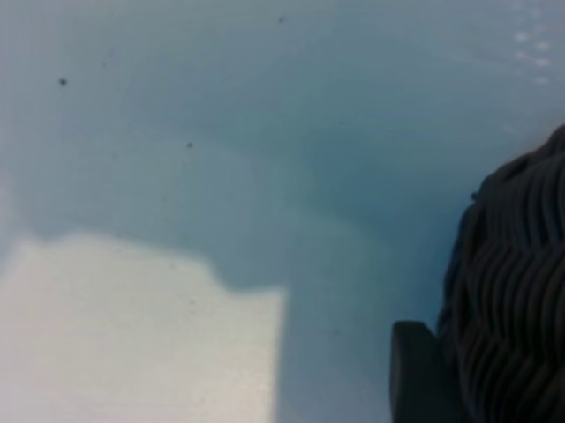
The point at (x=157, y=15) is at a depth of 16.8 centimeters.
